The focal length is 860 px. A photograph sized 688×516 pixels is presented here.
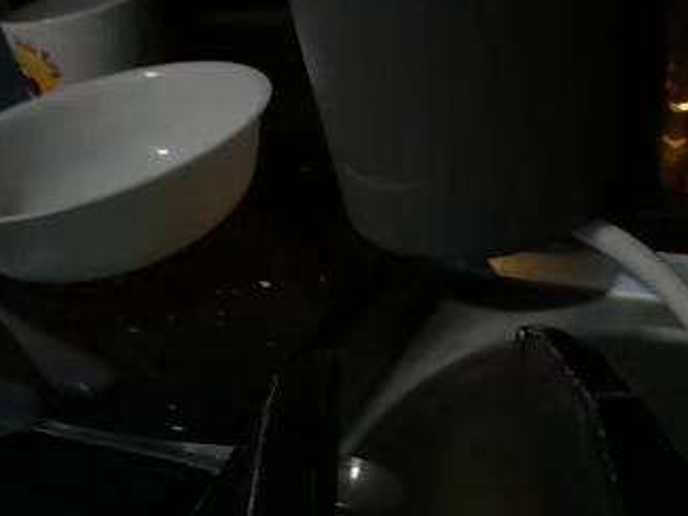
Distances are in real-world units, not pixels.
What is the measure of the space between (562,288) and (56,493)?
0.614 feet

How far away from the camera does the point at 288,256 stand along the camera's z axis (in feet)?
1.11

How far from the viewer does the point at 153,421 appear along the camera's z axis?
263 mm

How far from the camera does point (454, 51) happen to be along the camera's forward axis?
10.53 inches

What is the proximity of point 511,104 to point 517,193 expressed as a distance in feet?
0.11

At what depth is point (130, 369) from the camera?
288 millimetres

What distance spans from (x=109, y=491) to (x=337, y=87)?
0.15m

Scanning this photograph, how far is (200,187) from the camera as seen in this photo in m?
0.33

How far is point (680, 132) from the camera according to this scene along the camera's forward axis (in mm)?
307

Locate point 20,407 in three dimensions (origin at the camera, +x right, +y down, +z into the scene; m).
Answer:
(-0.104, 0.048, 0.281)

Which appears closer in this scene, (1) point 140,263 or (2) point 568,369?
(2) point 568,369

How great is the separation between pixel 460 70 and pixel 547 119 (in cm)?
3.6

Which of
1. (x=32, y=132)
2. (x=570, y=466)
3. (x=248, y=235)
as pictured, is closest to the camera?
(x=570, y=466)

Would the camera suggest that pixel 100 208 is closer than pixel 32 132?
Yes

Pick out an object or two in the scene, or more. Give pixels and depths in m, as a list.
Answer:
- white ceramic bowl (92,161): 0.414 m

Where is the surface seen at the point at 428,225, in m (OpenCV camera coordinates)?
(0.030, -0.012, 0.306)

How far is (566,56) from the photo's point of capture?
0.27m

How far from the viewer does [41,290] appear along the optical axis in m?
0.35
